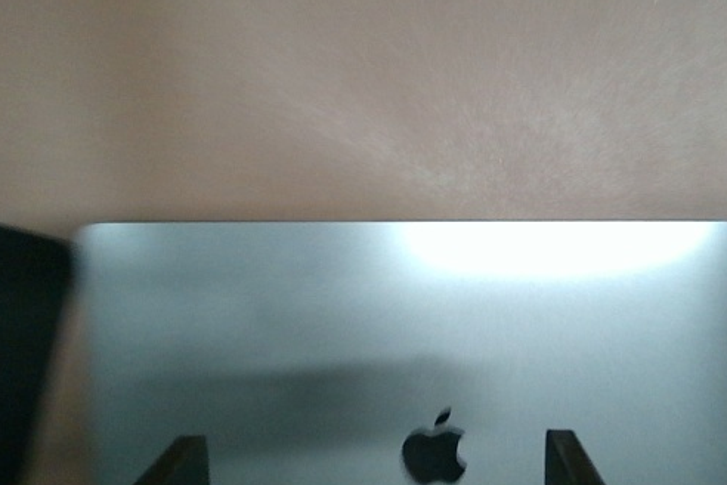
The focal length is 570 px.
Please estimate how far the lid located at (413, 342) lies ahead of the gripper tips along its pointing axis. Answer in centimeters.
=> 10.6 centimeters.
